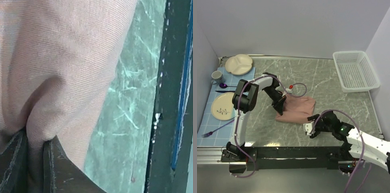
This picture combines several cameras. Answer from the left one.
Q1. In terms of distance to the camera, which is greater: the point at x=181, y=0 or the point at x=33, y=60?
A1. the point at x=181, y=0

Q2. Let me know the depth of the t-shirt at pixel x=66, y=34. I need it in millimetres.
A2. about 125 millimeters

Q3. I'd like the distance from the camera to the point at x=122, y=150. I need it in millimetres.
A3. about 278 millimeters

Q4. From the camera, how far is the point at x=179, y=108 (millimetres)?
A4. about 373 millimeters

